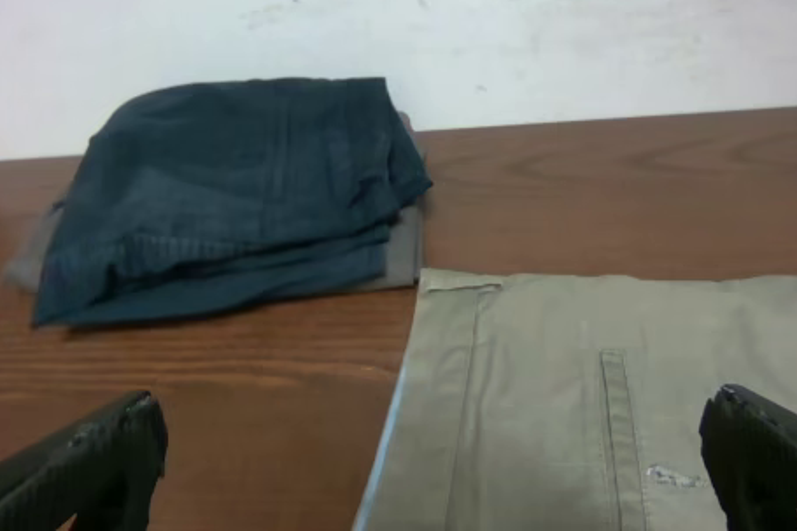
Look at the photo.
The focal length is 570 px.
To move the cloth seen at (246, 181) farther from the frame's centre, would a right or left pan of the camera help?
[A] right
[B] left
=> A
If the photo were rotated 180 degrees, which side would the grey garment seen at (564, 370) end up on, right or left?
[A] right
[B] left
=> B
